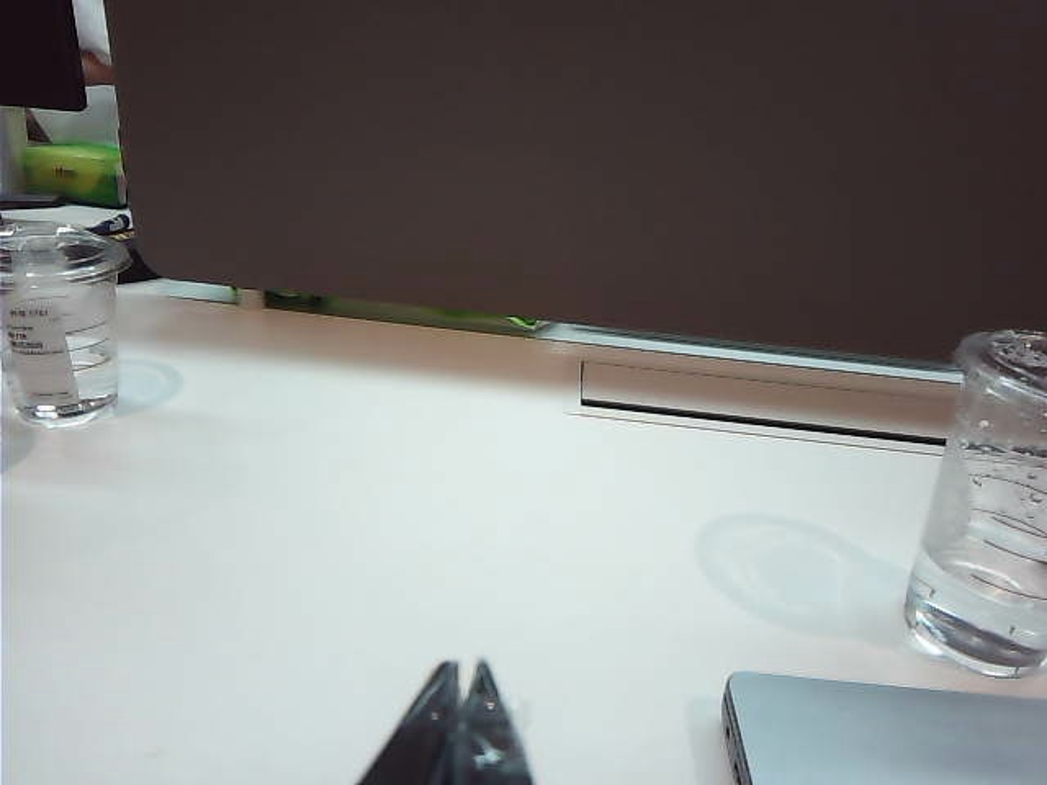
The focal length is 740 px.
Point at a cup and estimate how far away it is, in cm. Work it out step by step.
Pixel: (59, 269)
Opposite edges: (64, 226), (64, 424)
Span in pixels = 424 - 226 = 198 px
Actual span ≈ 12.5 cm
Distance from the camera = focal length × actual span / span in pixels = 740 × 12.5 / 198 = 46.7 cm
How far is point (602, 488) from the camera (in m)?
0.47
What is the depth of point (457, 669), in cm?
32.3
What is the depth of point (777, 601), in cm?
38.5
